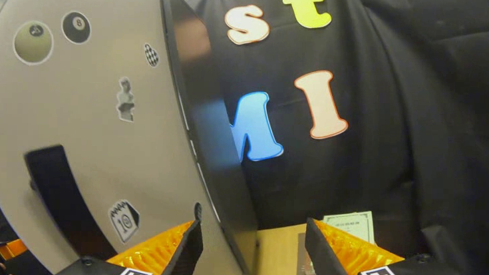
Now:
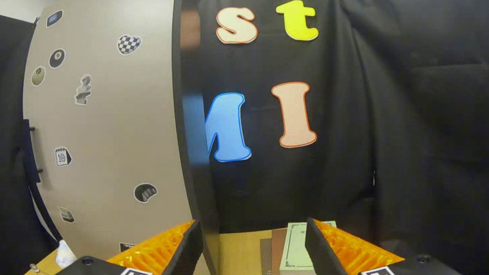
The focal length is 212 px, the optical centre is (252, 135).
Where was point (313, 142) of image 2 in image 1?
[345, 130]
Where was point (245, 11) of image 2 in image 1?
[252, 8]
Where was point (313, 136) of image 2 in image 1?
[343, 124]
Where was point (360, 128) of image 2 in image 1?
[391, 111]
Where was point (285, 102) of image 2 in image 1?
[309, 93]
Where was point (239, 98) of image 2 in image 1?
[263, 96]
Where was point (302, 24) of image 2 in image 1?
[312, 12]
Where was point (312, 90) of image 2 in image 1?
[335, 77]
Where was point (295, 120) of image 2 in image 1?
[322, 110]
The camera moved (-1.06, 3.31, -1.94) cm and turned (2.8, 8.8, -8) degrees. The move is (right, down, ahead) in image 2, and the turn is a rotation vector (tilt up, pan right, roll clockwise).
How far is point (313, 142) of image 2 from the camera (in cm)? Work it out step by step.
Match in image 1: (345, 130)
Lens distortion: too large to triangulate
Depth by eye ≈ 94.1 cm
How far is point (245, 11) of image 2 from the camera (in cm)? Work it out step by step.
Match in image 1: (252, 8)
Lens distortion: too large to triangulate
Depth by eye ≈ 90.2 cm
